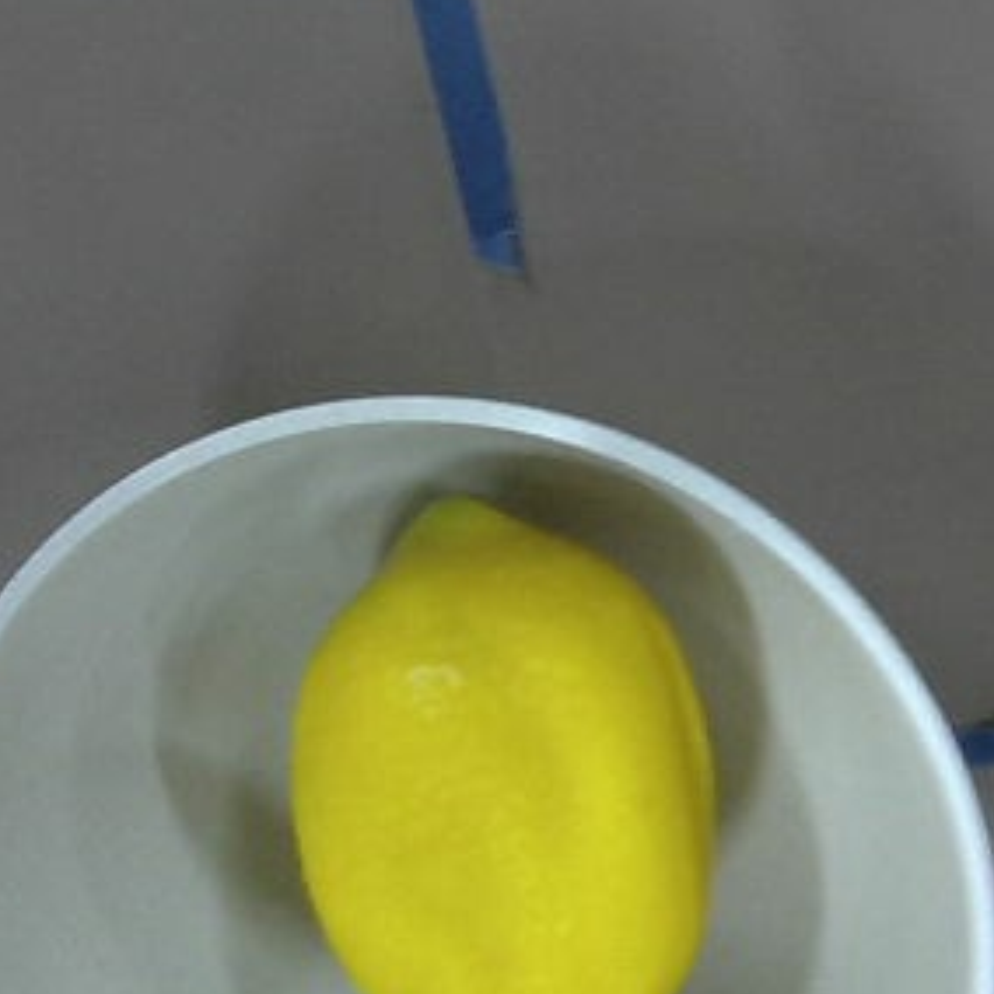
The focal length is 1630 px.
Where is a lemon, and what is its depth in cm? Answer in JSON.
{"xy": [502, 726], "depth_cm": 23.5}
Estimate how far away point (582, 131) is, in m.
0.266
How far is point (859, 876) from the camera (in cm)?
25.8
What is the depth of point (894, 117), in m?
0.260
